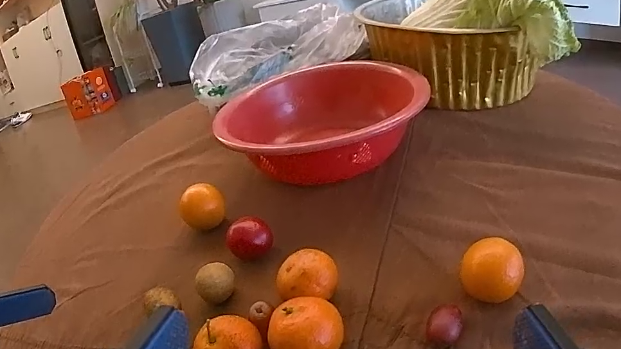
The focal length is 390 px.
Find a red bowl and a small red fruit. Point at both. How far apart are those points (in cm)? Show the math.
Red bowl: at (328, 123), depth ~ 41.2 cm
Small red fruit: at (250, 238), depth ~ 25.5 cm
Gap across the image ~ 11.4 cm
Depth gap = 41.2 - 25.5 = 15.7 cm
Straight-line distance = sqrt(gap across the image**2 + depth gap**2) = sqrt(11.4**2 + 15.7**2) = 19.4 cm
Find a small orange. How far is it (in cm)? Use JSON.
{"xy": [493, 265], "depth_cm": 19.4}
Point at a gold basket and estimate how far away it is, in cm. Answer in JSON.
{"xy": [471, 67], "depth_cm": 37.0}
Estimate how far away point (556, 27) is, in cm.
29.5
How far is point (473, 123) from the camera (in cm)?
38.1
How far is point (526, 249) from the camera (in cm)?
23.3
